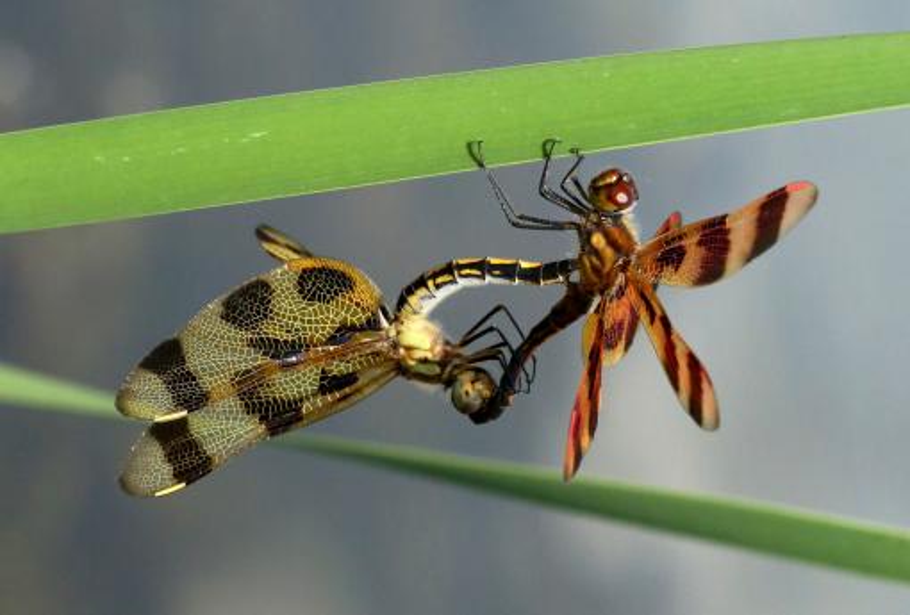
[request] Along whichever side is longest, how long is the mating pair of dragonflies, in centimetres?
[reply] 7.5
